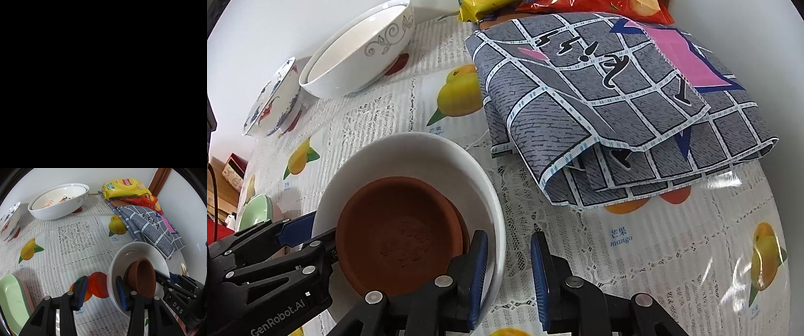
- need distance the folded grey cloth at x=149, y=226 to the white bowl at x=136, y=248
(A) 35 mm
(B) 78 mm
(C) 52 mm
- (B)
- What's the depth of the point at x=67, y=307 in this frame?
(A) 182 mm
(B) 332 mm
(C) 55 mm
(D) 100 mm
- (C)
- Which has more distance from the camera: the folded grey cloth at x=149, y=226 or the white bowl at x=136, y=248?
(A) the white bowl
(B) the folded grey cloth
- (B)
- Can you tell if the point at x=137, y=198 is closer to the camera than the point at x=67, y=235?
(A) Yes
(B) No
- (B)
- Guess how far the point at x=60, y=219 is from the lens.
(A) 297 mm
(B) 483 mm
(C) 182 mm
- (C)
